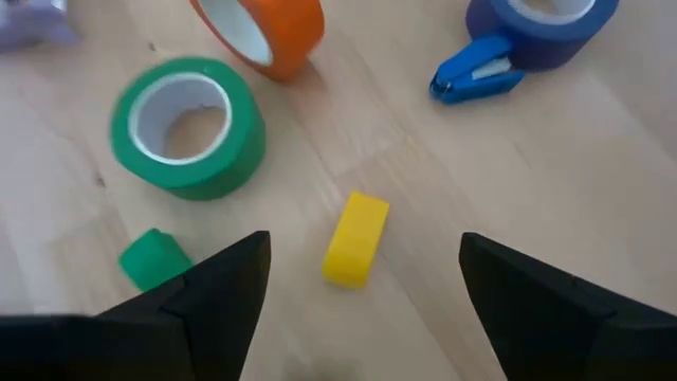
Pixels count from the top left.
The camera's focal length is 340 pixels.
In this image, the farther of the pale core and the small yellow block-shaped stapler located at (355, 239) from the gripper's fingertips is the pale core.
To place the pale core at the small blue stapler located at (470, 72), the robot would have to move it horizontally to the right in the image.
For the blue tape roll located at (545, 26) to get to the pale core, it must be dragged across the image to the left.
Since the orange tape roll located at (264, 30) won't move, the blue tape roll located at (545, 26) must go to the left in the image to meet it.
Toward the small yellow block-shaped stapler located at (355, 239), the blue tape roll located at (545, 26) must move in the image in this vertical direction: down.
